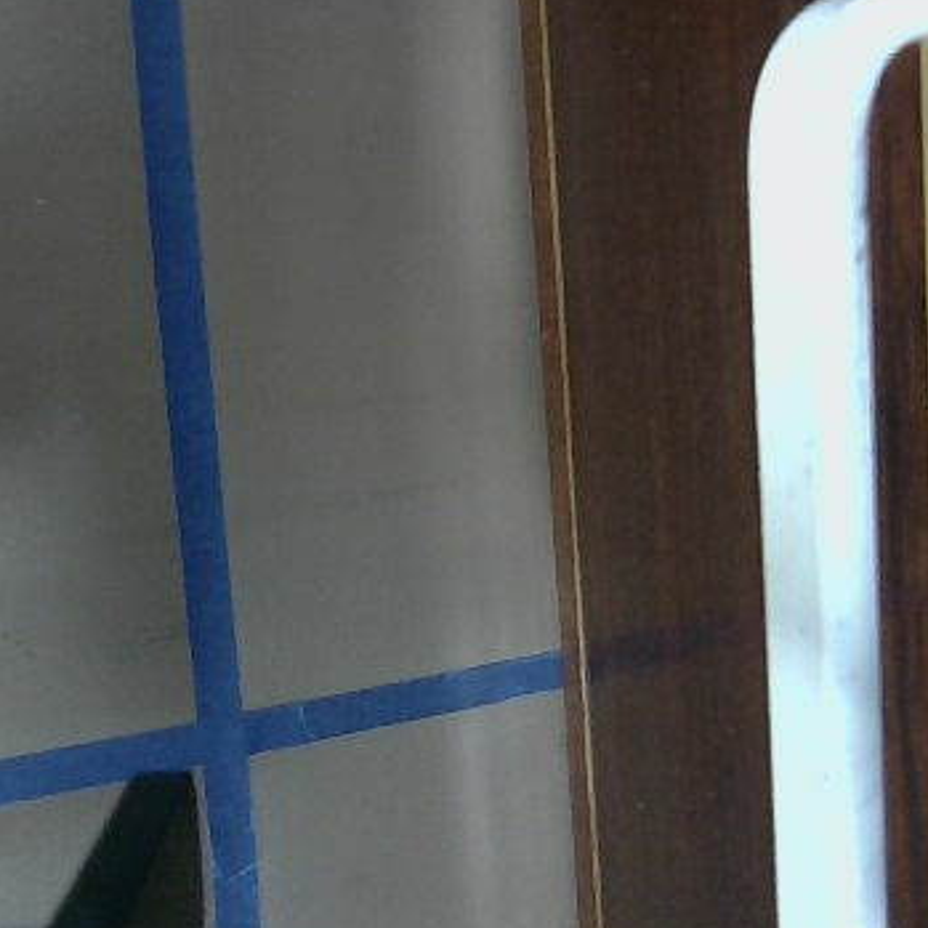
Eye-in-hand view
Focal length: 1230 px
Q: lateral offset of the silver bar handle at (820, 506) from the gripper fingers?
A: 2.6 centimetres right
